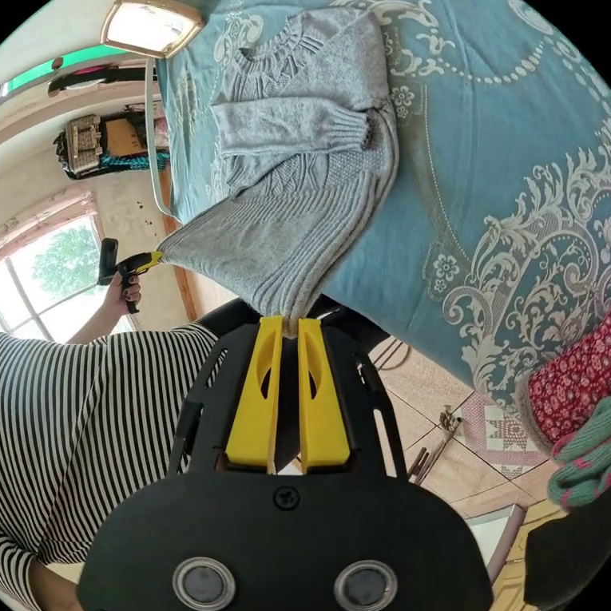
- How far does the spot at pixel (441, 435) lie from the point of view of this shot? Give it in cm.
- About 104.1 cm
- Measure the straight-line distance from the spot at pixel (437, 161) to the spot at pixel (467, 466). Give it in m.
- About 1.564 m
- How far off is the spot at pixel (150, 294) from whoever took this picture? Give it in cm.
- About 323.3 cm
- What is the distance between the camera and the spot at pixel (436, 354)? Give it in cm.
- About 37.3 cm
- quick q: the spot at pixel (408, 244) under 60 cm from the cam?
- Yes
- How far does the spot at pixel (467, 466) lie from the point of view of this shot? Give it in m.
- About 0.923 m
